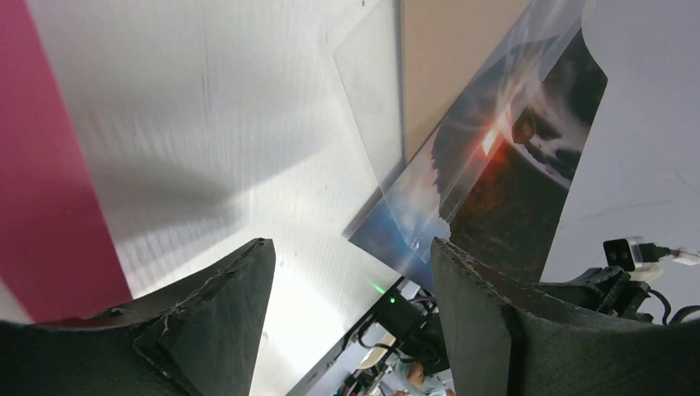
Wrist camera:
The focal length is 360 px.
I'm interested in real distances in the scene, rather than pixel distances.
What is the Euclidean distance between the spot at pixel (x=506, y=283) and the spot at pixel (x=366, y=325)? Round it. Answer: About 20 inches apart.
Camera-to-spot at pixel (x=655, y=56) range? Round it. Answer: Close to 19 inches.
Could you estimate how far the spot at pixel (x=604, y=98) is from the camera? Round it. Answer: Its depth is about 21 inches.
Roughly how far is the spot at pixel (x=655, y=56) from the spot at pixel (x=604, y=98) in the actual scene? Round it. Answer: Roughly 3 inches in a straight line.
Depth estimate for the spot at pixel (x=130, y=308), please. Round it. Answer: Somewhere near 3 inches.
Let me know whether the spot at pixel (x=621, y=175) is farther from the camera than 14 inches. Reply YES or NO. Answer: YES
